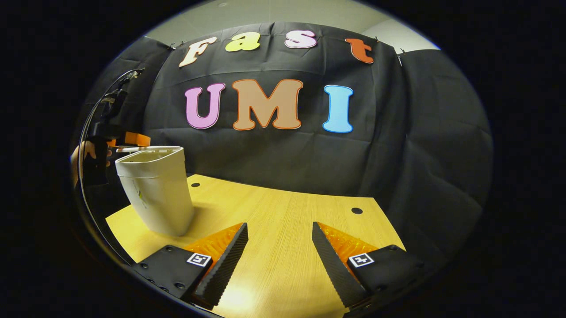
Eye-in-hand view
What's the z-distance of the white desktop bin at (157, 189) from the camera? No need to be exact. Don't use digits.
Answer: Two hundred forty-four millimetres
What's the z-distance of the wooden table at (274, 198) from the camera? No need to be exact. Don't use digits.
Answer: Five hundred sixty-two millimetres
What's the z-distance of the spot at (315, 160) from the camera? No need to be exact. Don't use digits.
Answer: Six hundred fifty-six millimetres
